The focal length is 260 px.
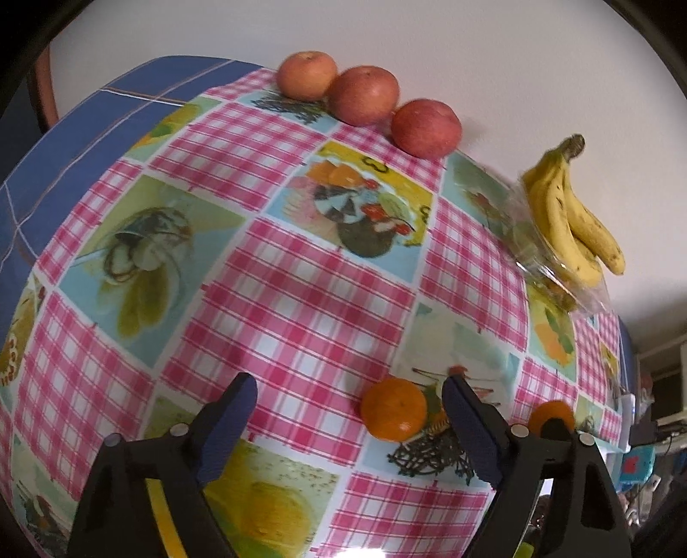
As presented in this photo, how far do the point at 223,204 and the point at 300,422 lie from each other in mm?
151

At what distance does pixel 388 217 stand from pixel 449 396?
0.143 metres

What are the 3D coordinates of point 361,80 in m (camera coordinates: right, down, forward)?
(0.014, -0.222, 0.195)

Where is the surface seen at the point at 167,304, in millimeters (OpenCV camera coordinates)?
(-107, 1, 130)

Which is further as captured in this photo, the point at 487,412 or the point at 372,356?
the point at 372,356

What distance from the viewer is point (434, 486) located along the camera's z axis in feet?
0.456

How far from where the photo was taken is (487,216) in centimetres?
25.6

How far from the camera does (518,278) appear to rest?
0.231 m

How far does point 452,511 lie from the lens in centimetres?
13.4

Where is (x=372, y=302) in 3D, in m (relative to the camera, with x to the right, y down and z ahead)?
(0.016, 0.000, 0.169)

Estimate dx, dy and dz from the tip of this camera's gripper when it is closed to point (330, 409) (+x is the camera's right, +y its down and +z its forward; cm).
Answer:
(-1.0, 2.6, 1.0)

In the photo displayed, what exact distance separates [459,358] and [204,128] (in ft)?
0.967

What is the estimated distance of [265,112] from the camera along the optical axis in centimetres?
20.9

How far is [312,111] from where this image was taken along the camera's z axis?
23.4 centimetres

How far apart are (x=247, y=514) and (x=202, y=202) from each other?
20.1 cm

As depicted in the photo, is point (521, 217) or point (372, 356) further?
point (521, 217)

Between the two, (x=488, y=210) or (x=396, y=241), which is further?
(x=488, y=210)

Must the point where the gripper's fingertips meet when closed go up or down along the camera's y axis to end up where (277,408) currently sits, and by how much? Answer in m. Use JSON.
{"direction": "down", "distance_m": 0.023}

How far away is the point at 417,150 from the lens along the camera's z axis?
23.7 centimetres

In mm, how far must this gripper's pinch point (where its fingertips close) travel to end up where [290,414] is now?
41

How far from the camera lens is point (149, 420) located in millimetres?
104

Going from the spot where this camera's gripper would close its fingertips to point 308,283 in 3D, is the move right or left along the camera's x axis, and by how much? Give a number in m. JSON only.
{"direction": "left", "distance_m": 0.024}

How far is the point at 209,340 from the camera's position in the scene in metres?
0.132

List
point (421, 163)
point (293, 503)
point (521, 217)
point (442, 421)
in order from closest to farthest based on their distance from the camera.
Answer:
point (293, 503), point (442, 421), point (521, 217), point (421, 163)

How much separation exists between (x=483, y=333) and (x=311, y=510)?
17.4cm

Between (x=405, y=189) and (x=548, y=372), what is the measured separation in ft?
0.738

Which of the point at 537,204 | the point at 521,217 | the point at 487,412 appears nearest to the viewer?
the point at 487,412
